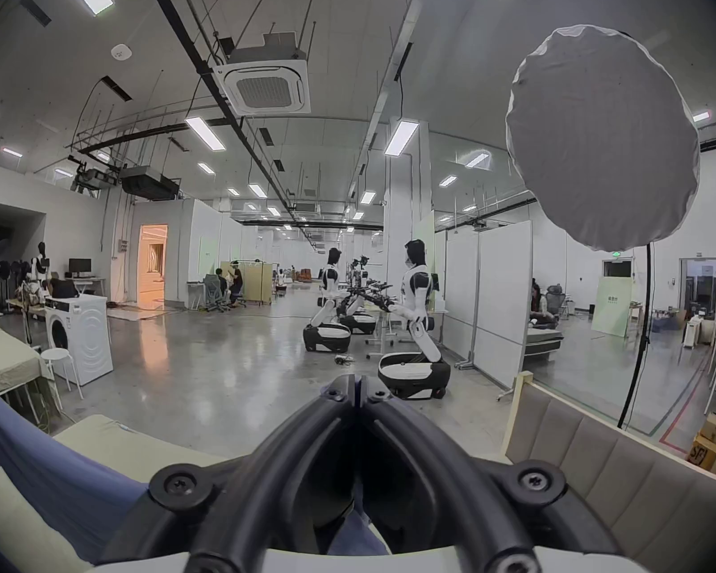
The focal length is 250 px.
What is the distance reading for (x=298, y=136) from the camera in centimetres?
631.2

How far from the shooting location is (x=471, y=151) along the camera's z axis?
6.55 metres

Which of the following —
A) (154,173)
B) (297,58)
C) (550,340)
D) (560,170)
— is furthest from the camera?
(154,173)

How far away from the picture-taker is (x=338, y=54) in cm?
331.3

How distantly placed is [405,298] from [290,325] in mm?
3650

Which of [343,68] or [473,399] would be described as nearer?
[473,399]

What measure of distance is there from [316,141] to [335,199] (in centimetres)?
283.3

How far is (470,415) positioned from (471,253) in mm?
2116

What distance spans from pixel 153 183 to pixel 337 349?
6.11 m

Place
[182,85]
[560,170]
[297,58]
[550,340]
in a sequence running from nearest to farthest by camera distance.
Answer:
[560,170] < [297,58] < [550,340] < [182,85]

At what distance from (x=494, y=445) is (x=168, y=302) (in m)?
7.85

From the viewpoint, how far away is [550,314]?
381.5cm

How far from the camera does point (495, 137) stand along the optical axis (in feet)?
18.58

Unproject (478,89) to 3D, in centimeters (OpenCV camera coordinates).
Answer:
(253.2, -405.1, 381.1)

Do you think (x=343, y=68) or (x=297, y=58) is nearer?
(x=297, y=58)

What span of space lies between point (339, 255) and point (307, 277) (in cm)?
438.7

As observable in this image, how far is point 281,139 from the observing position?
6467 mm

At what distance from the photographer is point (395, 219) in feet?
19.57

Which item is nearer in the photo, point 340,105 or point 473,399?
point 473,399

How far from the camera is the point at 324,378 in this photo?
2882 mm

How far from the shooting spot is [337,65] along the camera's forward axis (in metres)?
3.65

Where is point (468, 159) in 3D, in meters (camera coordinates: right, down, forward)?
(3.429, -3.877, 6.703)

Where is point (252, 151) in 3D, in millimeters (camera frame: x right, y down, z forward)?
(-2218, -2814, 4524)
